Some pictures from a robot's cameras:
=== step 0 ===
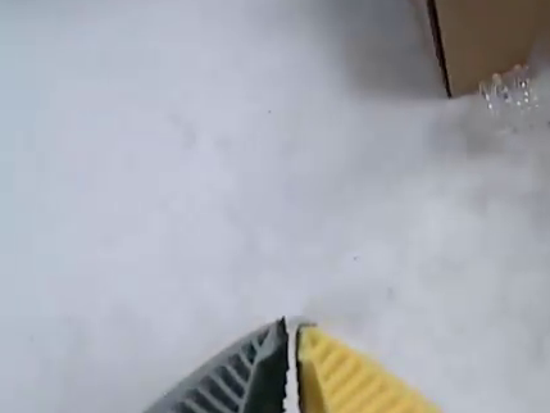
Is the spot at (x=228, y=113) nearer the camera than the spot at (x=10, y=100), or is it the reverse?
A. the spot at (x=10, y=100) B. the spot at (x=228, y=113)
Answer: B. the spot at (x=228, y=113)
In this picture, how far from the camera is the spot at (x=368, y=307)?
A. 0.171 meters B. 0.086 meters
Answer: A. 0.171 meters
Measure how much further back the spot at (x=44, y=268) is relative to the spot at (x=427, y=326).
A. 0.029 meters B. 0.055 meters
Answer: B. 0.055 meters
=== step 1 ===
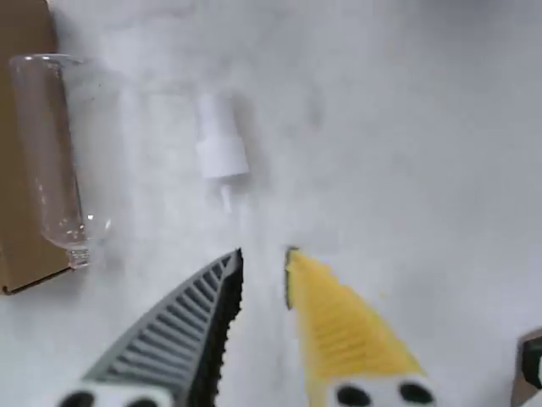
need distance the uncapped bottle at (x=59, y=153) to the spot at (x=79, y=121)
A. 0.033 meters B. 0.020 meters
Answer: B. 0.020 meters
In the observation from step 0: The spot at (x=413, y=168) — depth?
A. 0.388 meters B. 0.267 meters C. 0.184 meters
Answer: C. 0.184 meters
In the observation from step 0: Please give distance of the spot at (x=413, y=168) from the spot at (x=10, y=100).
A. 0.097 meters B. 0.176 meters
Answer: B. 0.176 meters
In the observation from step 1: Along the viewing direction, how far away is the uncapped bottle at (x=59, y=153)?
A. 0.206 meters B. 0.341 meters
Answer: A. 0.206 meters
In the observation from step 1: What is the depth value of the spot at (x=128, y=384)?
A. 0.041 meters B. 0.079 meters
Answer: B. 0.079 meters
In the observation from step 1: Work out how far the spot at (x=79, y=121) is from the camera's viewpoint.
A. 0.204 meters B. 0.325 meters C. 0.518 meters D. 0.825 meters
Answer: A. 0.204 meters
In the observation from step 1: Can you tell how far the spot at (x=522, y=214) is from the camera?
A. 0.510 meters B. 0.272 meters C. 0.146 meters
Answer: C. 0.146 meters
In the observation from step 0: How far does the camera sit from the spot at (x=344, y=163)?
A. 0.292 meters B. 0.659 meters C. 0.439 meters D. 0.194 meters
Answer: D. 0.194 meters
